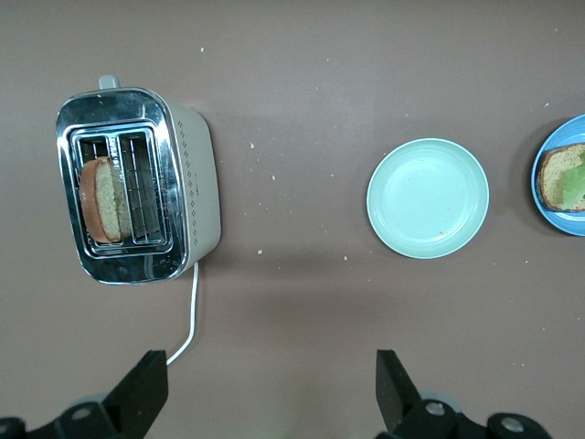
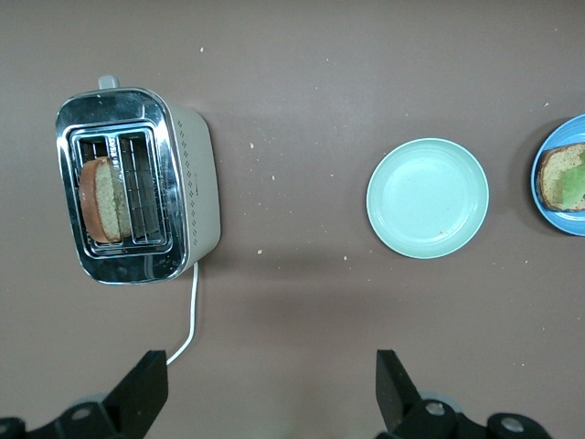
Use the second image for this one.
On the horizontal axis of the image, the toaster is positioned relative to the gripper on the left.
